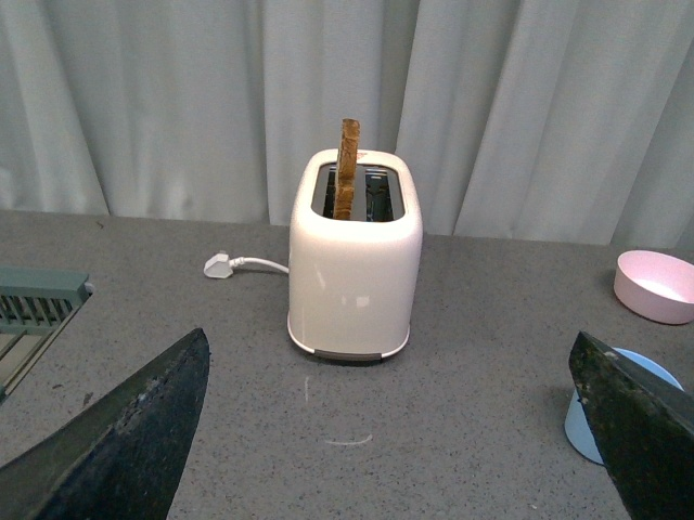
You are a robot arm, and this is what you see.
**Question:** Quick one: depth of the spot at [653, 333]? Round it.
**Answer:** 0.54 metres

**Question:** From this vantage point, how far off is the spot at [51, 307]? Round it.
**Answer:** 0.57 metres

**Question:** Am I right that the spot at [90, 446] is closer to the camera than the spot at [350, 436], or not?
**Answer:** yes

**Question:** Which is nearer to the camera, would you say: the spot at [460, 15] or the spot at [216, 189]?
**Answer:** the spot at [460, 15]

**Question:** How far from the camera would you say the spot at [638, 65] is? Round it.
**Answer:** 0.57 metres

